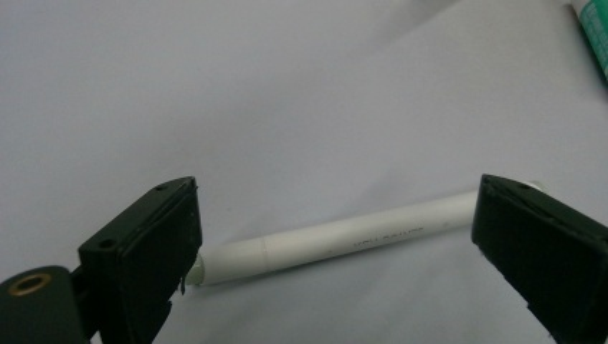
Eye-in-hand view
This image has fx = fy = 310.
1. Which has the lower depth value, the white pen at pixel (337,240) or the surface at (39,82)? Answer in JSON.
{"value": "white pen at pixel (337,240)"}
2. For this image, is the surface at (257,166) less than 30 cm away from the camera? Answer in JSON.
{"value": true}
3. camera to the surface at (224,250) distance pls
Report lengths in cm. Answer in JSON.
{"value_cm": 11.0}
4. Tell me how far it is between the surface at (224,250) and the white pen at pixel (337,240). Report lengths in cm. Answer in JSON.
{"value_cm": 4.1}
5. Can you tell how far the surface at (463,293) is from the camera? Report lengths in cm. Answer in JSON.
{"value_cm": 11.7}
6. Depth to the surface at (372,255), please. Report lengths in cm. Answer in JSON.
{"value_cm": 12.2}
